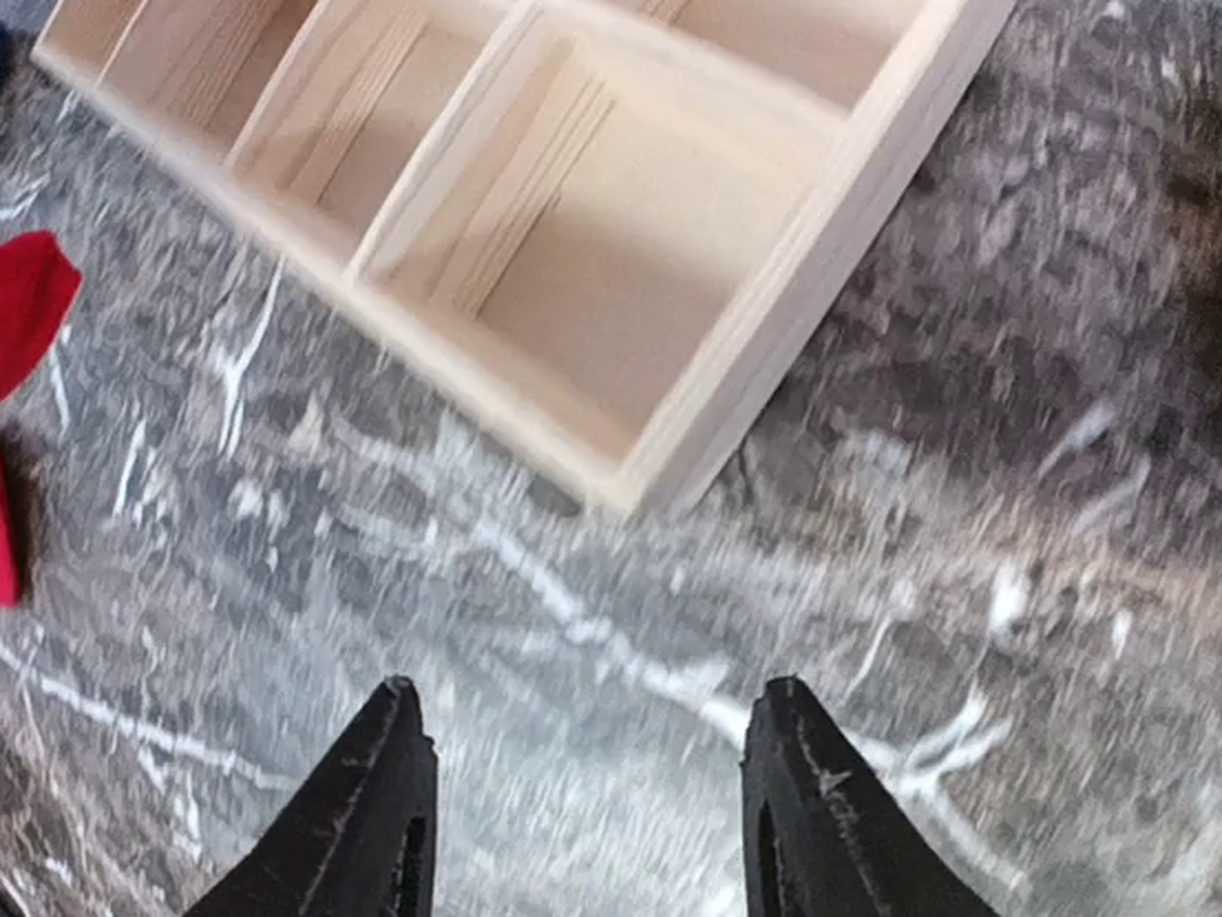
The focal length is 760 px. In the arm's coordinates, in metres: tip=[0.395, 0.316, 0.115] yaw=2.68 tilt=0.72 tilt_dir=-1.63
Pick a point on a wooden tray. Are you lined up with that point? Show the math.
Wooden tray: at (588, 164)
Spot straight below the gripper: (734, 598)
Offset right in the image ~ -0.034 m
Offset up in the image ~ 0.111 m
Image right, in the arm's axes = (cos(yaw), sin(yaw)) = (cos(2.68), sin(2.68)) = (-0.895, 0.445)
Image up, in the arm's axes = (-sin(yaw), cos(yaw)) = (-0.445, -0.895)
Move = offset right * image right + offset up * image up = -0.034 * (-0.895, 0.445) + 0.111 * (-0.445, -0.895) = (-0.019, -0.114) m
New position = tip + move = (0.395, 0.316) + (-0.019, -0.114) = (0.376, 0.202) m
Distance to move = sqrt((-0.019)**2 + (-0.114)**2) = 0.116 m
Lined up (within 0.02 m)? 0.116 >= 0.02, so no
